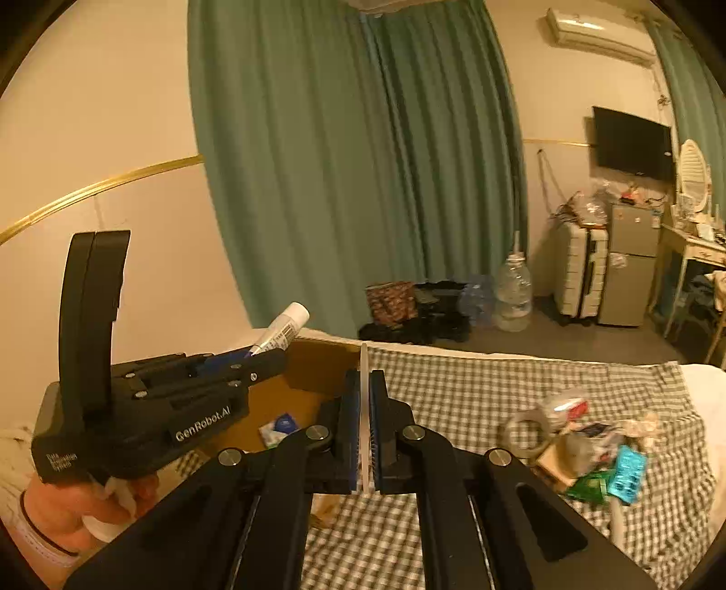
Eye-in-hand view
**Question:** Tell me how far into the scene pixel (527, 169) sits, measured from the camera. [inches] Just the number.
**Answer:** 58.5

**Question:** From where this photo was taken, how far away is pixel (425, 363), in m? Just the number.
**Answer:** 0.568

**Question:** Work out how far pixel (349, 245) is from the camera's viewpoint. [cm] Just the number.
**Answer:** 139.4

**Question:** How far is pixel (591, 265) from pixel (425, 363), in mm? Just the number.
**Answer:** 1398

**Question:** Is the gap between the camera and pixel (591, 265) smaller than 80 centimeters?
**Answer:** no

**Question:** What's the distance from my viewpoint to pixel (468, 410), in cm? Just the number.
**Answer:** 45.3

